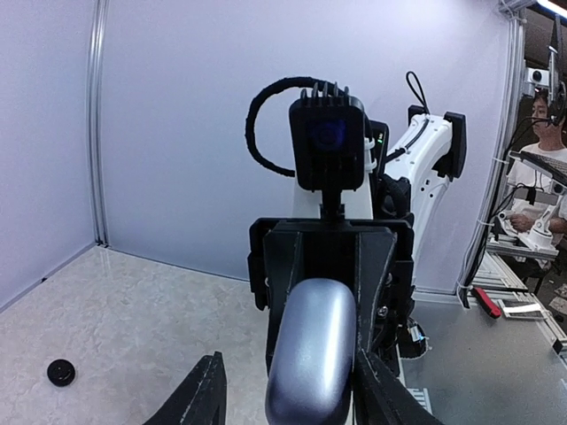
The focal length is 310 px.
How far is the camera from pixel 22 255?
1.780ft

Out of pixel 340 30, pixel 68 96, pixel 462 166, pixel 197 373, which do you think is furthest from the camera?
pixel 68 96

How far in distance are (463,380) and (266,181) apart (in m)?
0.588

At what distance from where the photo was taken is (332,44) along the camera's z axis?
23.19 inches

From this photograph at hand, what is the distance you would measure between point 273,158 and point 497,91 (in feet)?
1.782

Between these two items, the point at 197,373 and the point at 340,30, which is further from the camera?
the point at 340,30

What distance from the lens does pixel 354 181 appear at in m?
0.157

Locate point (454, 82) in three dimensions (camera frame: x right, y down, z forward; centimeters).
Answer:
(36.8, -28.2, 56.8)

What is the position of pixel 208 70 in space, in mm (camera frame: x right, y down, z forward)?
(-173, -325, 649)

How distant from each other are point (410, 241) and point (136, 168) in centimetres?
75.7

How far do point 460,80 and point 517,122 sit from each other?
0.548ft

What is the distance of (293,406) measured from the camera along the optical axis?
8.0 centimetres

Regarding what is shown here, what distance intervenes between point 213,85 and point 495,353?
0.852 m

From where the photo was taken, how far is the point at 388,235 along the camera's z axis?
0.160 m

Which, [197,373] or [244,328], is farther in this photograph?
[244,328]

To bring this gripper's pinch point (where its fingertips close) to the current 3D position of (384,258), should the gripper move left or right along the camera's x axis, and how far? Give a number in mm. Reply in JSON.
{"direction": "right", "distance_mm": 47}

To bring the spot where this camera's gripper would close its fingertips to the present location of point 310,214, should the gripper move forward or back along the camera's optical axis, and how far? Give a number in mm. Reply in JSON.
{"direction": "forward", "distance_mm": 101}

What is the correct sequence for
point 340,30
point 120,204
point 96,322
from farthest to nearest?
point 120,204
point 340,30
point 96,322

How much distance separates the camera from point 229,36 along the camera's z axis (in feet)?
2.019

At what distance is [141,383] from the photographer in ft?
1.314

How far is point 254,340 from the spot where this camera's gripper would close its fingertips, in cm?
48.1

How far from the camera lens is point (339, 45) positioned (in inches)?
23.13

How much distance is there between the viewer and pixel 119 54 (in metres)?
0.663

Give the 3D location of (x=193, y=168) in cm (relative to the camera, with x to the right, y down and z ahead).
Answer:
(-22.0, -10.8, 73.3)

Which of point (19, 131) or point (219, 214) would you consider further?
point (219, 214)

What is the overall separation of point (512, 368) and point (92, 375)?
2.525 feet

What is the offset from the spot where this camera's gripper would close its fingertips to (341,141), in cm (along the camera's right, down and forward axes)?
(2.6, -8.5, 5.1)
